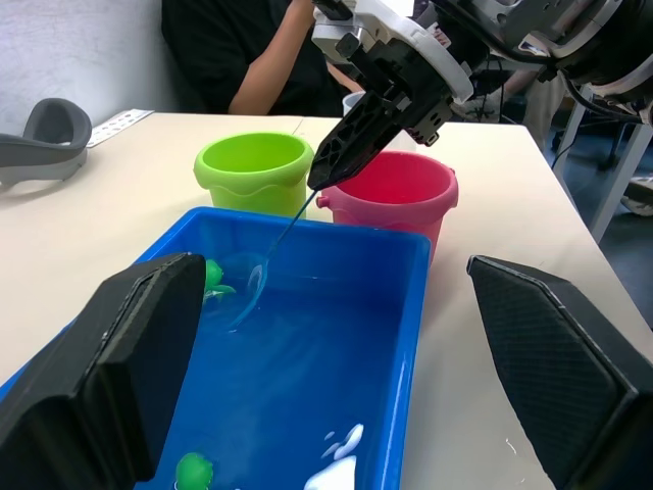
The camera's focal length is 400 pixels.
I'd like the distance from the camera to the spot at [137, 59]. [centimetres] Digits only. 85.8
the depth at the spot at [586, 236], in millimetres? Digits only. 425
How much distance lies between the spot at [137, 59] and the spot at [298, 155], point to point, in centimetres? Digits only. 65.6
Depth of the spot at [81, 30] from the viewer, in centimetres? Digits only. 74.5
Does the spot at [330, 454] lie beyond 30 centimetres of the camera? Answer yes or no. No
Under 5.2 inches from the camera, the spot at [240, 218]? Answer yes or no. No
